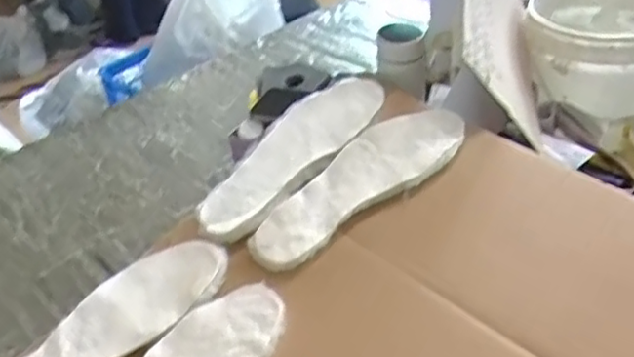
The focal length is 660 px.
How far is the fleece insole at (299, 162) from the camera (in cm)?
77.1
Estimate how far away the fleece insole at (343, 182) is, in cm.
72.8
